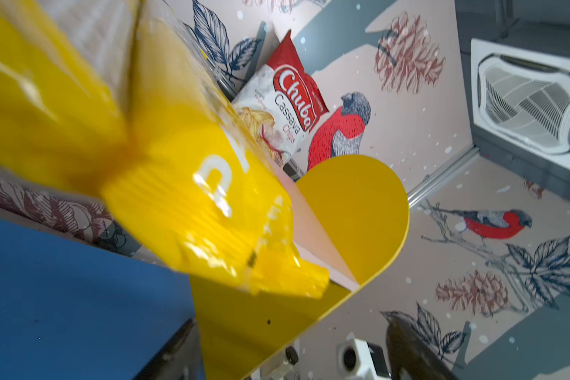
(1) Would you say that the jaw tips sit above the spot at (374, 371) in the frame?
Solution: yes
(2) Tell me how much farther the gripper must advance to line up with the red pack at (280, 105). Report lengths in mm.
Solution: ~393 millimetres
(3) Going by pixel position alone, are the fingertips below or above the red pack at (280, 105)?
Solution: below
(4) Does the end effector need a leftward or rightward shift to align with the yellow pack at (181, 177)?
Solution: left
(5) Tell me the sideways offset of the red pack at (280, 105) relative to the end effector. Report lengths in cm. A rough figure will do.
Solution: left by 2 centimetres
